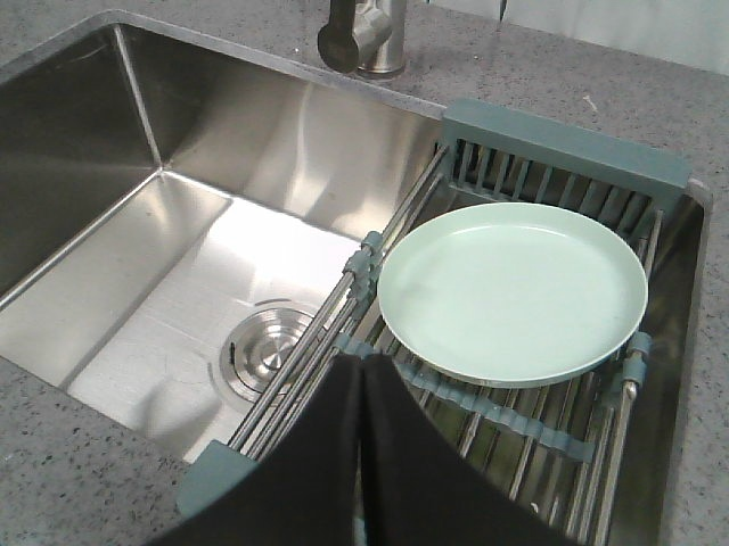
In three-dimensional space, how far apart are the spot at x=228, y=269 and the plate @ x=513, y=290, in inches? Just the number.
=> 13.1
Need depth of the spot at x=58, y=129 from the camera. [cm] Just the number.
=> 57.4
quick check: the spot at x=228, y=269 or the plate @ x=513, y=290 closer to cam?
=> plate @ x=513, y=290
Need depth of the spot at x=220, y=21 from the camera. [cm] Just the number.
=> 57.0
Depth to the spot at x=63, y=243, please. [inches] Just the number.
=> 24.8
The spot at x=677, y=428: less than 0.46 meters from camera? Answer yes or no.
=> yes
